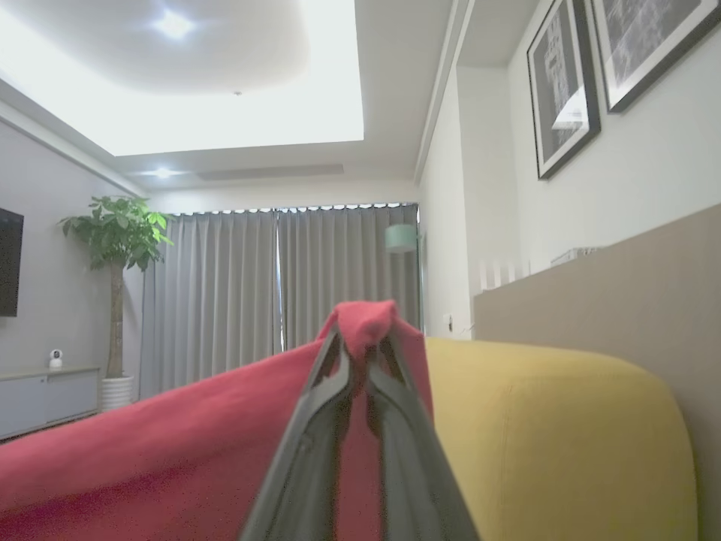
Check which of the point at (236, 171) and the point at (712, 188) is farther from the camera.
the point at (236, 171)
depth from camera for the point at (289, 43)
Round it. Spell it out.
two hundred thirty-five centimetres
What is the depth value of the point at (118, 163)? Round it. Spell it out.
three hundred sixty-eight centimetres
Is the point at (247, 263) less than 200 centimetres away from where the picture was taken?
no
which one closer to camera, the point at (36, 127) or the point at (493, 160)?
the point at (493, 160)
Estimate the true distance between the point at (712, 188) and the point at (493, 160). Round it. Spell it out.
one hundred twenty-six centimetres
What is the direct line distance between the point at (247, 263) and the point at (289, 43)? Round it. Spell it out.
two hundred twenty-six centimetres
